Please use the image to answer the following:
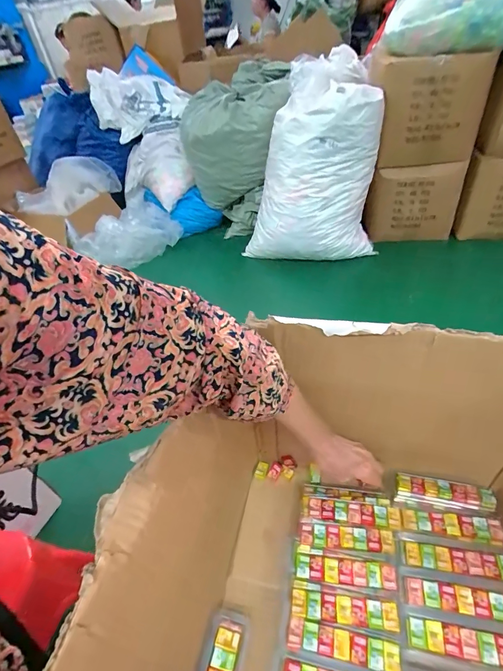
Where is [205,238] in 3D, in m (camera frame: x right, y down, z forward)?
(-0.274, -0.571, 2.083)

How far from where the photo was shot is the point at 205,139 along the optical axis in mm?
1431

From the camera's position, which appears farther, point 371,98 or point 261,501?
point 371,98

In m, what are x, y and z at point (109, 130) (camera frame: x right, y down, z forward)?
(-0.813, -1.174, 2.022)

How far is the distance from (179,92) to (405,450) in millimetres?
2103

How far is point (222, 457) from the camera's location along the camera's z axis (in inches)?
18.05

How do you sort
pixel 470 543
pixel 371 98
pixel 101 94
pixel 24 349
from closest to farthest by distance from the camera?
pixel 24 349 < pixel 470 543 < pixel 371 98 < pixel 101 94

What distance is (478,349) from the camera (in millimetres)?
371

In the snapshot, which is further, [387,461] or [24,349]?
[387,461]

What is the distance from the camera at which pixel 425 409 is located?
1.500 feet

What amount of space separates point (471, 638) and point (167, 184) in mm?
1937

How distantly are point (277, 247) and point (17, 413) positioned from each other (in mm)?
1523

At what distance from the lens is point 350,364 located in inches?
16.80

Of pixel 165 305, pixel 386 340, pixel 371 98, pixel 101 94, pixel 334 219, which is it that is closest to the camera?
pixel 165 305

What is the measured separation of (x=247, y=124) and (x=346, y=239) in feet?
2.153

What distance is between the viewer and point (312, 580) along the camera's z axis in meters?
0.434

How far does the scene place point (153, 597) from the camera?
0.327 m

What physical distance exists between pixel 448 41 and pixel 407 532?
1.980 m

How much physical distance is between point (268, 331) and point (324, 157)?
48.17 inches

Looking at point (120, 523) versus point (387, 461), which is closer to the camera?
point (120, 523)

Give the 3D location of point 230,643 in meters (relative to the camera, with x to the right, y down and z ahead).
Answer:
(-0.023, 0.348, 0.399)

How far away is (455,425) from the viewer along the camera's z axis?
458 millimetres

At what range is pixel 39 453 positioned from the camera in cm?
21.0
